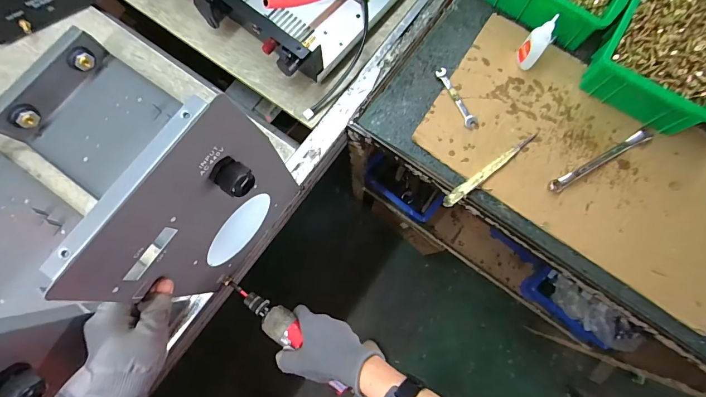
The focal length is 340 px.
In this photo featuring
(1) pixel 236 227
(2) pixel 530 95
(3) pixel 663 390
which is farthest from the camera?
(3) pixel 663 390

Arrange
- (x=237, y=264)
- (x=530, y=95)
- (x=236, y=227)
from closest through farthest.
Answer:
(x=236, y=227)
(x=237, y=264)
(x=530, y=95)

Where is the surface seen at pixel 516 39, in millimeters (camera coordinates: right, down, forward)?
(280, -272, 583)

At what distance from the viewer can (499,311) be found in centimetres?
124.2

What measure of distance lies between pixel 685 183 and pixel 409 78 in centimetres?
45.6

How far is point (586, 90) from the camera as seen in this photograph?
553mm

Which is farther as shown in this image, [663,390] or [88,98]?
[663,390]

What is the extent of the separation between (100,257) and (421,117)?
1.505 feet

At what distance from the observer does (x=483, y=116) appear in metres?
0.547

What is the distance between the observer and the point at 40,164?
56.0 centimetres

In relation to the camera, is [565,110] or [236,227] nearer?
[236,227]

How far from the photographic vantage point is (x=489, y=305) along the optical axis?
1.243m

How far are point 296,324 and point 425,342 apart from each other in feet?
3.053

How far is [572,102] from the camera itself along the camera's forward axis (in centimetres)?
55.5

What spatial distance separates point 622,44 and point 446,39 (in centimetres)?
25.6

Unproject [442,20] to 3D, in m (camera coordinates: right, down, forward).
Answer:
(0.157, -0.311, 0.596)

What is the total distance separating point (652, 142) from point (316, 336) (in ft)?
1.953

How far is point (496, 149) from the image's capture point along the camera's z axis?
0.532 meters

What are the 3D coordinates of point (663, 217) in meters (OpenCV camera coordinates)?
(0.470, 0.028, 0.514)

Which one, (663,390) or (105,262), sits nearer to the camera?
(105,262)

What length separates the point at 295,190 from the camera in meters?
0.543

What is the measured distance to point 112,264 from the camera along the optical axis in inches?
10.03

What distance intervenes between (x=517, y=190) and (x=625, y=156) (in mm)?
190
